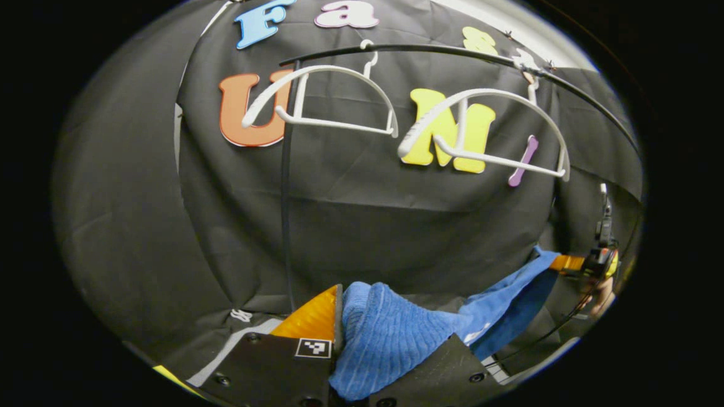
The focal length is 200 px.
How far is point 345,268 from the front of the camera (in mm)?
763

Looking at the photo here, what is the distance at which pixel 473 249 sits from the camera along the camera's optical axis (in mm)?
807

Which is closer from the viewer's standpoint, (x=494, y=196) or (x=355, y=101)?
(x=355, y=101)

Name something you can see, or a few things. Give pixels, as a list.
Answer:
- dark cable (549, 333)
- blue ribbed cloth (388, 339)
- thin black rail (450, 49)

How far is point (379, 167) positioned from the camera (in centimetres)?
59.6

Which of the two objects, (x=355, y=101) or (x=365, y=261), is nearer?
(x=355, y=101)

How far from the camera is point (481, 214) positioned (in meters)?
0.747

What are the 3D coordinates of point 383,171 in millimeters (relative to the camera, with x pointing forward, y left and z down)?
(602, -68, -113)

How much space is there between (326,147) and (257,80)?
1.135 ft

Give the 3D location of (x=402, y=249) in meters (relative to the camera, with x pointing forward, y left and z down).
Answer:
(0.749, -0.159, 0.207)

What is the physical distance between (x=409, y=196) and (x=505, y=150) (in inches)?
18.97

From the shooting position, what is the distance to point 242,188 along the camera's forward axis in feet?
1.868

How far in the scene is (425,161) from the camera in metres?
0.607

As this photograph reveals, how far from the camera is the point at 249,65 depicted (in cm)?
41.2

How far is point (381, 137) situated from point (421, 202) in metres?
0.285

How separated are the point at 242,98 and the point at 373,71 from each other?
1.369ft

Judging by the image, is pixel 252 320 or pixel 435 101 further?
pixel 252 320

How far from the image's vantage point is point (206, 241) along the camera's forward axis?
0.593 m
